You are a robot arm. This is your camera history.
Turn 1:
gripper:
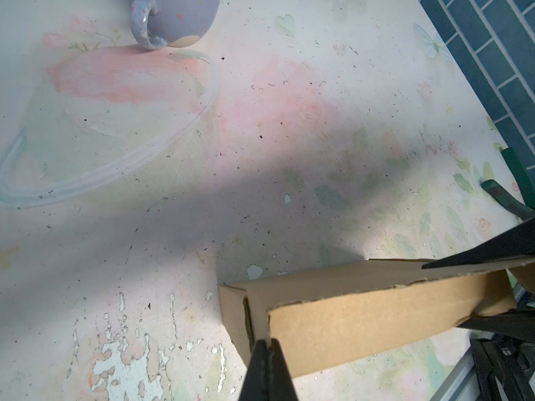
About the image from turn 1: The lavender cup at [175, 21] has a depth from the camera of 26.5 cm.
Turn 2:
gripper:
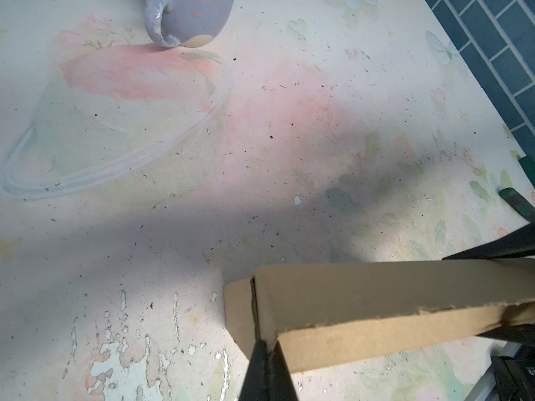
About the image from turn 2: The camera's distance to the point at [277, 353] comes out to 7.9 cm.
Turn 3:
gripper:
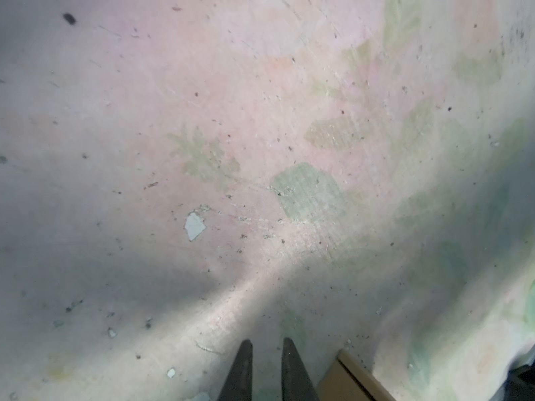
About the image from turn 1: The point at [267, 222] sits 28.3 cm from the camera.
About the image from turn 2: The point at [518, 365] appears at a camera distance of 28.2 cm.
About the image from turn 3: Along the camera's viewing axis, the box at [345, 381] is 13.0 cm out.
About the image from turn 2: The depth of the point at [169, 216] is 24.1 cm.
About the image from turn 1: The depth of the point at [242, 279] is 25.3 cm.
